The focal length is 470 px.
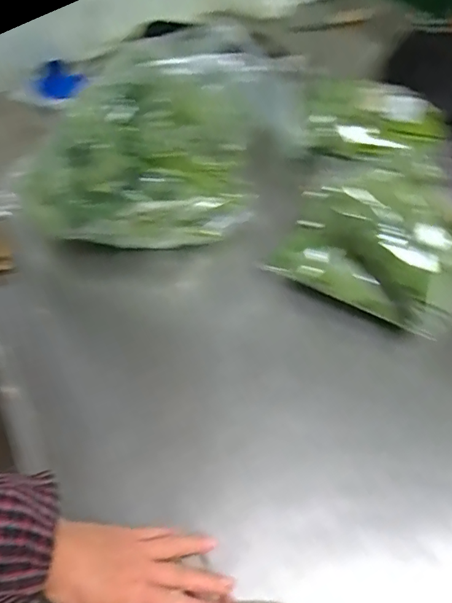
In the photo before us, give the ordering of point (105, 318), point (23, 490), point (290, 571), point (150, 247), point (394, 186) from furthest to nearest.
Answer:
point (105, 318), point (150, 247), point (394, 186), point (290, 571), point (23, 490)

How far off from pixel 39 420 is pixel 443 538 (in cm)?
48.2

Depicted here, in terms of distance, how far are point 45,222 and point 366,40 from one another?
3.466 feet

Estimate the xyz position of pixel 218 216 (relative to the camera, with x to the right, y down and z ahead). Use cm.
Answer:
(-1.2, -13.1, 73.0)

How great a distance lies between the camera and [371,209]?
57.9 centimetres

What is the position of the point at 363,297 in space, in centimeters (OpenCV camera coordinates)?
(18.7, -0.5, 64.2)

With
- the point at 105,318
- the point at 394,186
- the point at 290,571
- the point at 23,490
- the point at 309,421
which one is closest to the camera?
the point at 23,490

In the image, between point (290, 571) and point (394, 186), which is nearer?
point (290, 571)

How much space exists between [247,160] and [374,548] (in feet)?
1.811

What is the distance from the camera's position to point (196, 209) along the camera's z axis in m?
0.701

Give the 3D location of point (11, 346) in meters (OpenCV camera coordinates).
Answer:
(-0.359, 0.075, 0.794)

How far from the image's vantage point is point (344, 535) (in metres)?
0.525

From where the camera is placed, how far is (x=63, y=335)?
807mm

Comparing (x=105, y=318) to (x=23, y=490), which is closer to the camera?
(x=23, y=490)

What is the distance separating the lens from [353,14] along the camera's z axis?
128.3 centimetres

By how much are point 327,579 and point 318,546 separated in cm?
3.3

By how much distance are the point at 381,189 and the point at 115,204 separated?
344mm

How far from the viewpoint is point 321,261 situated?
649mm

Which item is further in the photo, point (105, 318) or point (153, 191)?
point (105, 318)

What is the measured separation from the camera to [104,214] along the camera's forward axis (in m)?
0.646

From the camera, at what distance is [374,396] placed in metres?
0.646

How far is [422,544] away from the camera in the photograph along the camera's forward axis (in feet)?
1.692

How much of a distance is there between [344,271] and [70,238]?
0.396 meters
